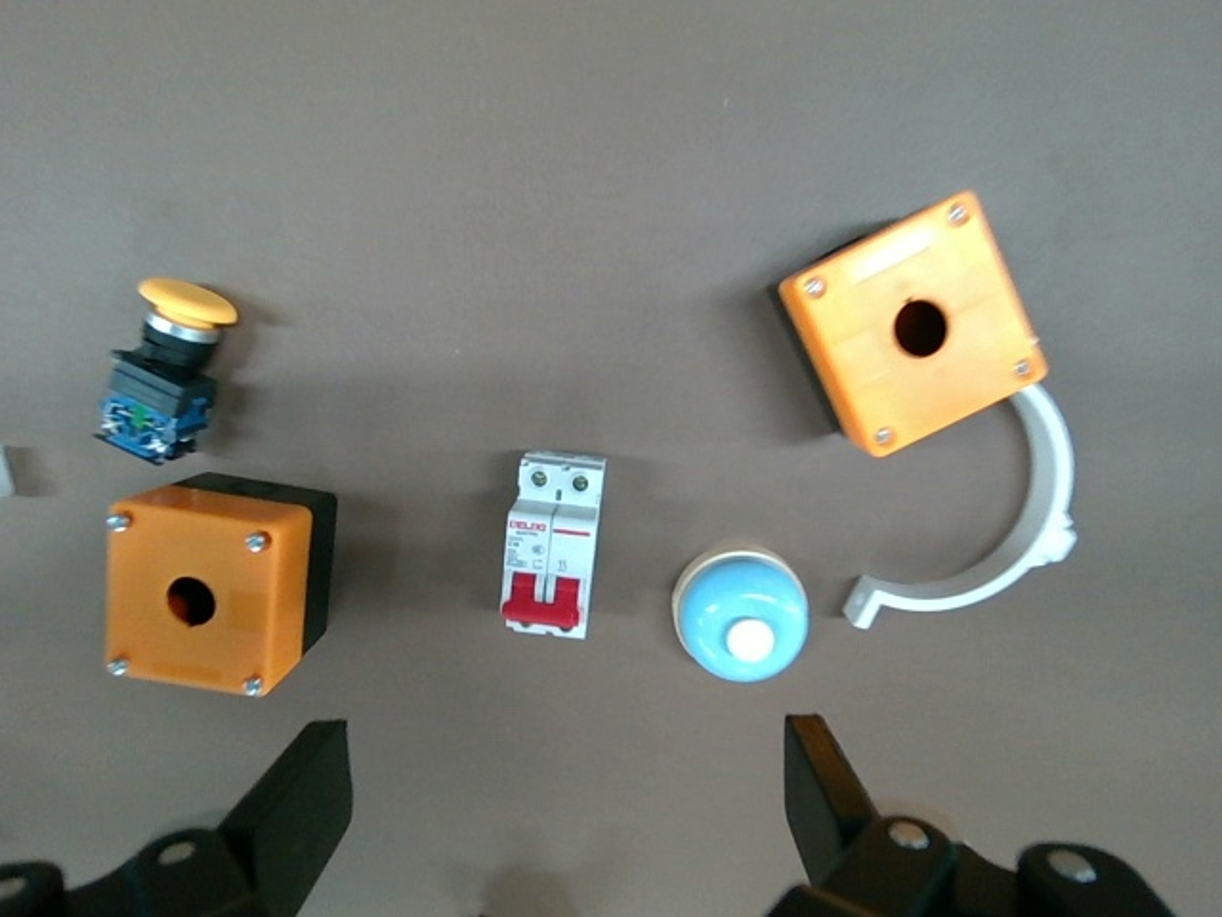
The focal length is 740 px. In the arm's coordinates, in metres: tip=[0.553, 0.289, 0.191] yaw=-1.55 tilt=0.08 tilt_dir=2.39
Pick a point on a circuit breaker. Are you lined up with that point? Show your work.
Circuit breaker: at (554, 516)
Spot straight below the gripper: (610, 514)
Offset right in the image: about -0.019 m
Offset up in the image: about 0.015 m
Image right, in the arm's axes = (cos(yaw), sin(yaw)) = (cos(-1.55), sin(-1.55)) = (0.021, -1.000)
Image up, in the arm's axes = (-sin(yaw), cos(yaw)) = (1.000, 0.021)
Move = offset right * image right + offset up * image up = -0.019 * (0.021, -1.000) + 0.015 * (1.000, 0.021) = (0.015, 0.019) m
New position = tip + move = (0.553, 0.289) + (0.015, 0.019) = (0.568, 0.308) m
Length of the move = sqrt(0.015^2 + 0.019^2) = 0.024 m
Lined up (within 0.02 m)? 0.024 >= 0.02, so no
